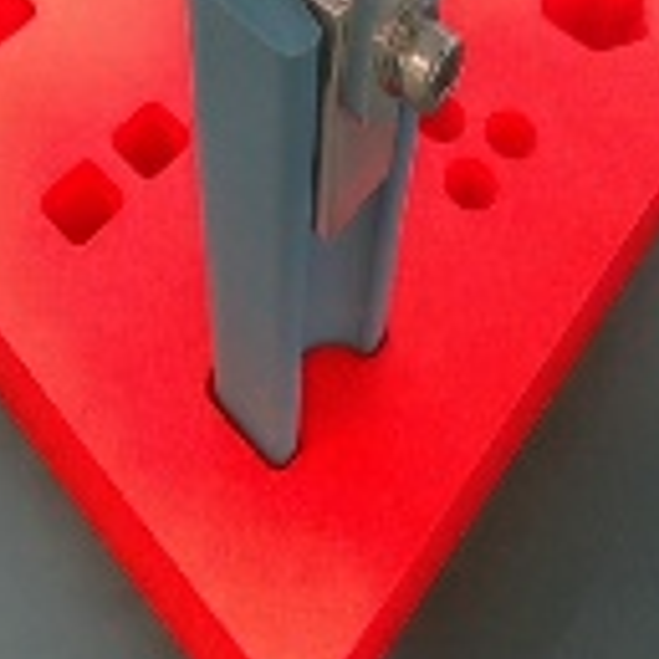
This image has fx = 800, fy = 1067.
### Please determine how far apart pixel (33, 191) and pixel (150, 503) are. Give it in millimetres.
Around 79 mm.

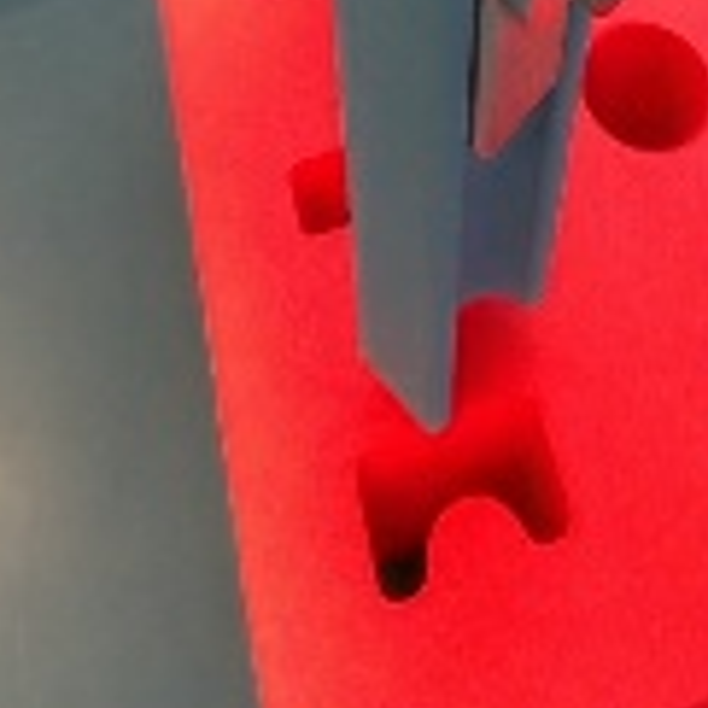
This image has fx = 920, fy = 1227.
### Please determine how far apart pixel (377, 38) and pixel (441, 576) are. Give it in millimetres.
Around 91 mm.

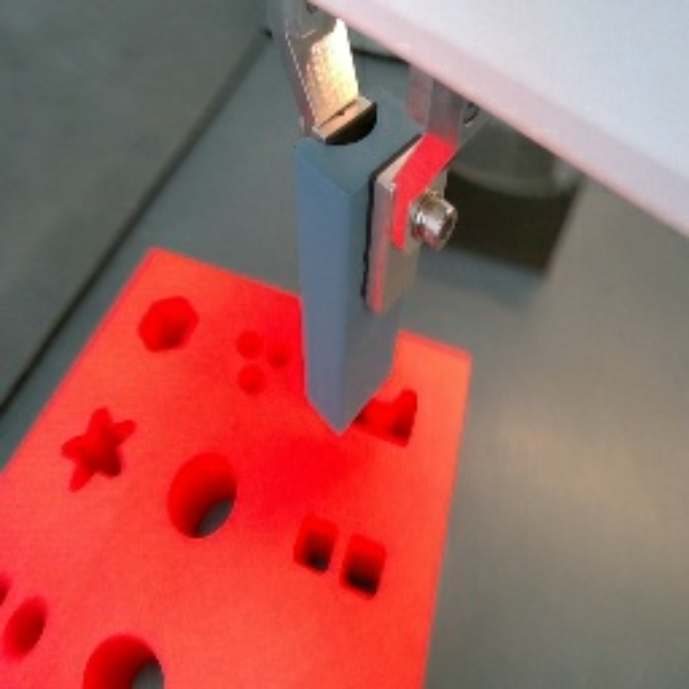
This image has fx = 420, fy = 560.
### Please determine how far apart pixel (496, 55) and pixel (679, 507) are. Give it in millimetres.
Around 300 mm.

